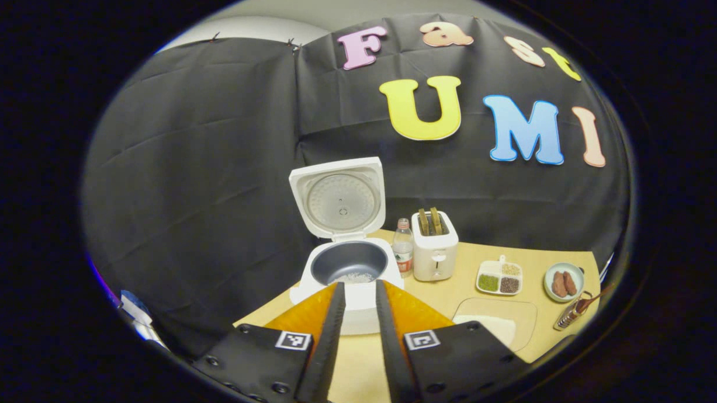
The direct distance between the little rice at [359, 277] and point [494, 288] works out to 44.9 cm.
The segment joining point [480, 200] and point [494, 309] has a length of 51.9 cm.
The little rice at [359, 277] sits 56.5 cm from the camera.
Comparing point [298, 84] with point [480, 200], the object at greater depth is point [298, 84].
